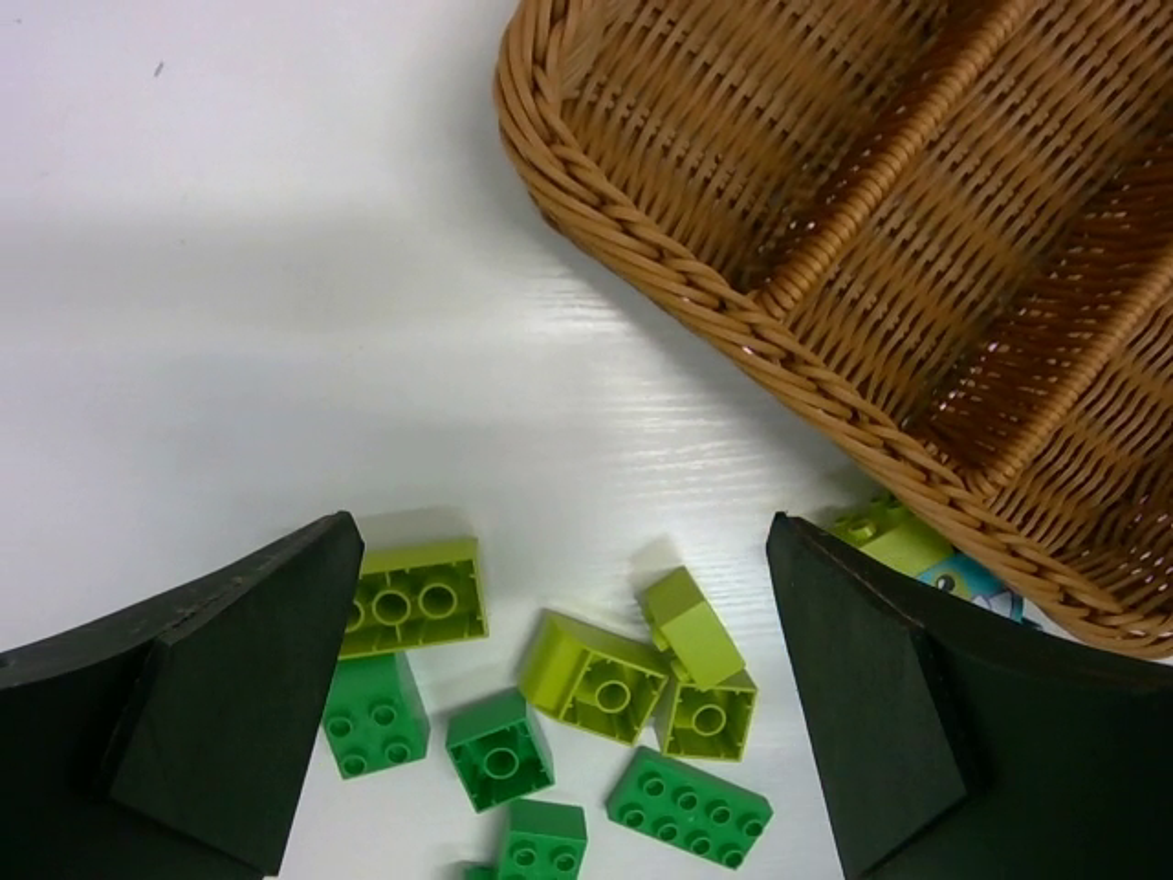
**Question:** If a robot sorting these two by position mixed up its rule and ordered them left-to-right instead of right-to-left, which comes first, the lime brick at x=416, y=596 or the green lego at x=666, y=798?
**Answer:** the lime brick

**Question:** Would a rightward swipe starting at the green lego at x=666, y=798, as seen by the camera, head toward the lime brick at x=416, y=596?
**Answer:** no

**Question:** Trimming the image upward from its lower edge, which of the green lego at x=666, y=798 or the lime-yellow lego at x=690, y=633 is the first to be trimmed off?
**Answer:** the green lego

